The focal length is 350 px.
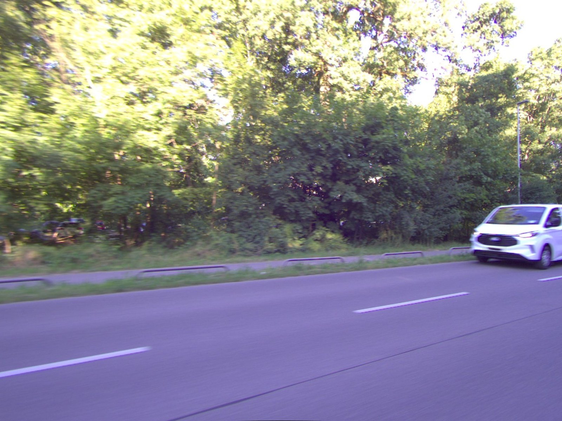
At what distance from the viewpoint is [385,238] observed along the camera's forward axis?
17956 millimetres

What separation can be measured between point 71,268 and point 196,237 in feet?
14.7

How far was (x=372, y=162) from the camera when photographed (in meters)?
15.2

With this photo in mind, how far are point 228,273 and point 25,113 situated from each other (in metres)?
7.69

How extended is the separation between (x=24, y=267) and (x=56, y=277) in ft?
7.75

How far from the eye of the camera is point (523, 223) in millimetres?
10932

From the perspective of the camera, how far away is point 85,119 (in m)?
11.6

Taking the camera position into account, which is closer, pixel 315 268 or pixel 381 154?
pixel 315 268

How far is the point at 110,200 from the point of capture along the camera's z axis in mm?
11638

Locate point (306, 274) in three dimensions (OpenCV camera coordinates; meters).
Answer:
(0.59, 1.45, 8.12)

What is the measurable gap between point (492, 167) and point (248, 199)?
1520 centimetres

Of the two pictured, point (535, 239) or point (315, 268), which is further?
point (535, 239)

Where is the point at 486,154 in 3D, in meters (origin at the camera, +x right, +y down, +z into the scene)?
(11.61, -3.03, 19.51)

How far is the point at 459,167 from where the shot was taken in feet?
57.8

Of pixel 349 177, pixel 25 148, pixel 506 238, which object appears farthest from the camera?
pixel 349 177

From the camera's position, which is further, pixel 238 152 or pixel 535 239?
pixel 238 152

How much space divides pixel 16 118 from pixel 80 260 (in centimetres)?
445

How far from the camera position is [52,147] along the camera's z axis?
391 inches

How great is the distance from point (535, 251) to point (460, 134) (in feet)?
33.5

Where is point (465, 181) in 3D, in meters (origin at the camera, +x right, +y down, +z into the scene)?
(10.92, -1.66, 20.41)

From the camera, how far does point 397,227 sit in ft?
56.5

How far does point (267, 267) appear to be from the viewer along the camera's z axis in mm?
8551

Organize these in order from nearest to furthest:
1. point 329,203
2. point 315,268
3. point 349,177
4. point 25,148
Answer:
point 315,268, point 25,148, point 329,203, point 349,177
